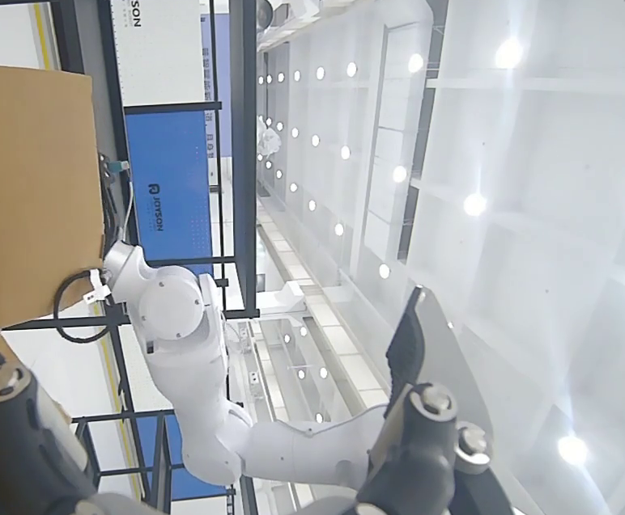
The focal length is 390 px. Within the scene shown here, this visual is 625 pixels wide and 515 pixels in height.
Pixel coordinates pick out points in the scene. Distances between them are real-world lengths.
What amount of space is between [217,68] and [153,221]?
123.3cm

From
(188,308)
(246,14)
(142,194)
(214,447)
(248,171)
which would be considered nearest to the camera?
(188,308)

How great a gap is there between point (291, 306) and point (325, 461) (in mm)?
5662

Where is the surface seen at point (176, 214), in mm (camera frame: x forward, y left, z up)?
(2997, 1080, 350)

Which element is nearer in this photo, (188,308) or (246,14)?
(188,308)

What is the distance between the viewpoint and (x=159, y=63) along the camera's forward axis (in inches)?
99.65

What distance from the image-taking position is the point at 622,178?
3621 mm

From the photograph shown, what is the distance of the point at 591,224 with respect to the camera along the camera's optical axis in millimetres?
3853

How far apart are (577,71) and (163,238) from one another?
149.21 inches

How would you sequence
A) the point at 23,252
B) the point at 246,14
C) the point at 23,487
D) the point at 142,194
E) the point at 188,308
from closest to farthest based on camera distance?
the point at 23,487 → the point at 23,252 → the point at 188,308 → the point at 246,14 → the point at 142,194

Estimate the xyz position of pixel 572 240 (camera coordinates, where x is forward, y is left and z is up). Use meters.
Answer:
(3.976, -2.314, 0.148)

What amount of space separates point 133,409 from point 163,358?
3.743m

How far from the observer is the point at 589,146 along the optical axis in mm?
3799

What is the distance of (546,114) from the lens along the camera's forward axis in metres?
4.059

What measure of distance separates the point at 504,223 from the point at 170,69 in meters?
3.614

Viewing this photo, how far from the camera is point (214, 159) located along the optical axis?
2.990 meters

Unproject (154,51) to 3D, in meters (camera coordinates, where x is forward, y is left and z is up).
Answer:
(2.489, 1.047, 1.406)

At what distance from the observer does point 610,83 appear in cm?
357.9

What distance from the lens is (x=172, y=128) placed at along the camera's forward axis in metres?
2.715

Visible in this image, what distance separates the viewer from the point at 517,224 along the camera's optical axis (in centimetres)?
436.2

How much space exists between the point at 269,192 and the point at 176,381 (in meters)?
7.480

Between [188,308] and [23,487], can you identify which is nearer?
[23,487]

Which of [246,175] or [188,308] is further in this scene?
[246,175]
